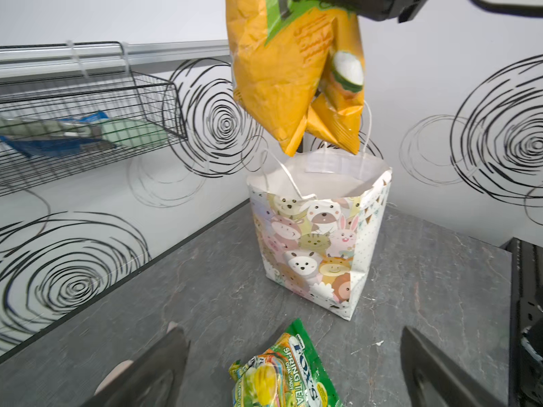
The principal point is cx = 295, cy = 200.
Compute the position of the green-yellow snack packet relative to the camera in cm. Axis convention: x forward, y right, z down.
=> 33.0, -1.5, 23.4
